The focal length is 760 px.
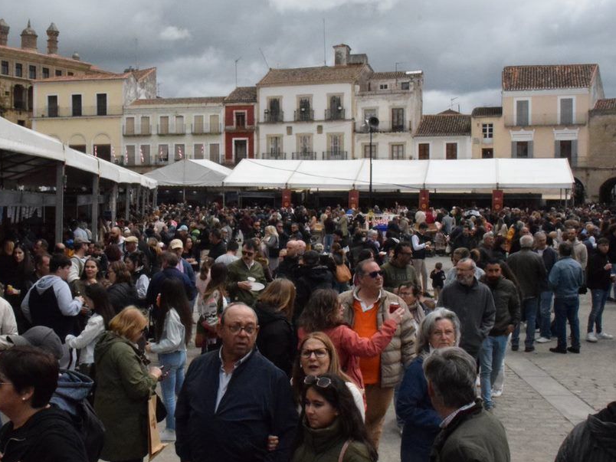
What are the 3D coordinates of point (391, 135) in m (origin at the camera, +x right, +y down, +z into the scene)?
(5.67, -6.47, 52.45)

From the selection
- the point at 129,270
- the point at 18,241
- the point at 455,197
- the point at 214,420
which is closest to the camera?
the point at 214,420

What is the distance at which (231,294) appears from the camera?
6.49 m

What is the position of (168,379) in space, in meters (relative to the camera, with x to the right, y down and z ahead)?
(-1.12, 1.19, 5.98)

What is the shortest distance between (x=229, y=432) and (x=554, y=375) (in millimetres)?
6348

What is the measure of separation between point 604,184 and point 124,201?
3487 cm

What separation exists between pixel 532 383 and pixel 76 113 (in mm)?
51307

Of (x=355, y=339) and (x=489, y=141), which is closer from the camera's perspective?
(x=355, y=339)

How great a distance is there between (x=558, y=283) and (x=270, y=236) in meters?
4.88

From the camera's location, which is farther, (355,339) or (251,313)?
(355,339)

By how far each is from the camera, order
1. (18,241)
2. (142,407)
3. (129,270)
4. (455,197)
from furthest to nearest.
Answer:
(455,197) > (18,241) > (129,270) > (142,407)

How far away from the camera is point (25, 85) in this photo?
5996cm

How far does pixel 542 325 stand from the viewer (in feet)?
33.9

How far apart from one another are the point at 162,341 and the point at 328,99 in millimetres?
48631

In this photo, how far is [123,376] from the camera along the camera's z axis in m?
4.14

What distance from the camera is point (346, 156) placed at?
53.3 m

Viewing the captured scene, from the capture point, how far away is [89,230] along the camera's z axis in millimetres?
16258

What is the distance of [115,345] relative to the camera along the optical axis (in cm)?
421

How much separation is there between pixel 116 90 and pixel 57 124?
543cm

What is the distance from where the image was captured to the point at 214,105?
54.6 meters

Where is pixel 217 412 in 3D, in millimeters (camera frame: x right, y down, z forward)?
(-379, 765, 3167)

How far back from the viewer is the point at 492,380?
24.8 ft

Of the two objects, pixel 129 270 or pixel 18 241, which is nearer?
pixel 129 270
